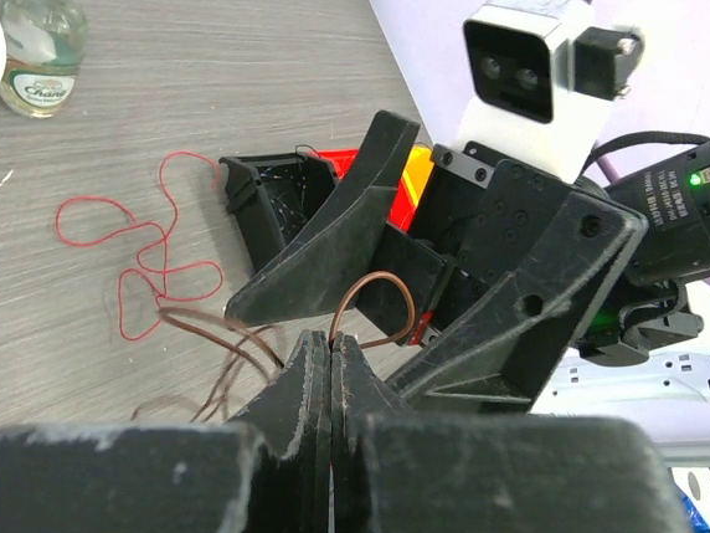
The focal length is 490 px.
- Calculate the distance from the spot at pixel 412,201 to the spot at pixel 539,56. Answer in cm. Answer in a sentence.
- Taking depth into account, the spot at pixel 412,201 and the spot at pixel 539,56 are 49.6 cm apart.
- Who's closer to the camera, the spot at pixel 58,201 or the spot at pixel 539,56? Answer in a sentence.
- Of the spot at pixel 539,56 and the spot at pixel 58,201, the one nearer the lens is the spot at pixel 539,56.
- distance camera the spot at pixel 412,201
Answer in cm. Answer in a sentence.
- The spot at pixel 412,201 has a depth from the camera of 67.4 cm.
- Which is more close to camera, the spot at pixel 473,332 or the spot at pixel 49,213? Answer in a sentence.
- Looking at the spot at pixel 473,332 and the spot at pixel 49,213, what sits nearer the lens is the spot at pixel 473,332.
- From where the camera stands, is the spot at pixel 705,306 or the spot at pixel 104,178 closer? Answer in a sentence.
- Between the spot at pixel 705,306 and the spot at pixel 104,178, the lens is nearest to the spot at pixel 705,306.
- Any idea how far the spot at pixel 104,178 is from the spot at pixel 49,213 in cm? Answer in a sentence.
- The distance separating the spot at pixel 104,178 and the spot at pixel 49,213 is roughly 6.8 cm.
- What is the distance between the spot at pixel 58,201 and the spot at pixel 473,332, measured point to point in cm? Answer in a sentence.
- The vector from the spot at pixel 58,201 to the spot at pixel 473,332 has a length of 44.7 cm.
